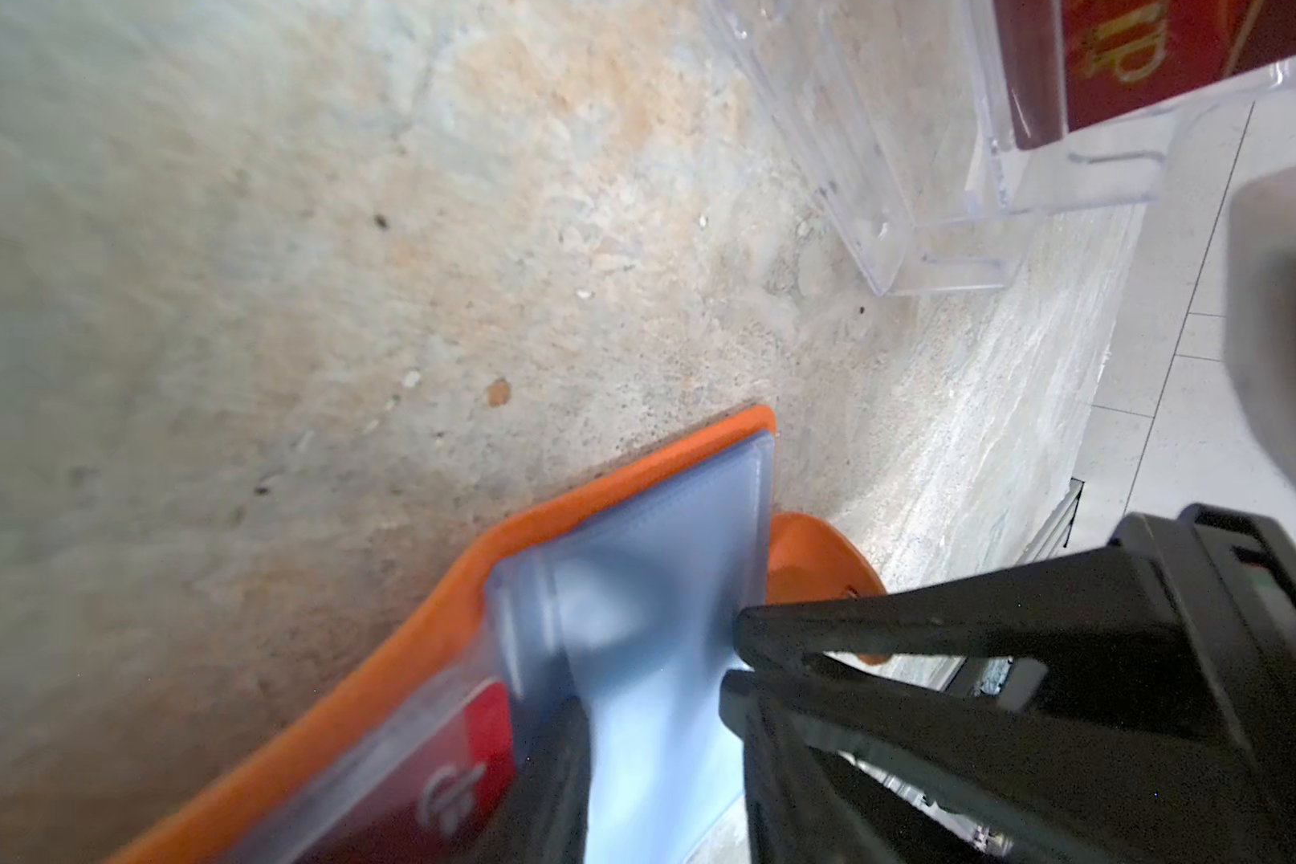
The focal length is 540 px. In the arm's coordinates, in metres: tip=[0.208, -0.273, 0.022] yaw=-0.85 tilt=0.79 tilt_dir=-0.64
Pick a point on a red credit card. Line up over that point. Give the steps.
Red credit card: at (428, 808)
Spot straight below the gripper: (617, 688)
Gap right in the image ≈ -0.037 m
Gap up in the image ≈ 0.007 m (as if seen from straight overhead; perspective puts the point's pixel below the landing spot)
Image right, in the arm's axes = (cos(yaw), sin(yaw)) = (cos(-0.85), sin(-0.85)) = (0.660, -0.751)
Image up, in the arm's axes = (-sin(yaw), cos(yaw)) = (0.751, 0.660)
Move = gap right × image right + gap up × image up = -0.037 × (0.660, -0.751) + 0.007 × (0.751, 0.660) = (-0.019, 0.032) m
Target = tip + move = (0.208, -0.273) + (-0.019, 0.032) = (0.189, -0.241) m
Length of the move = √((-0.019)² + 0.032²) = 0.037 m
Lined up before the move (within 0.02 m)? 0.037 ≥ 0.02, so no
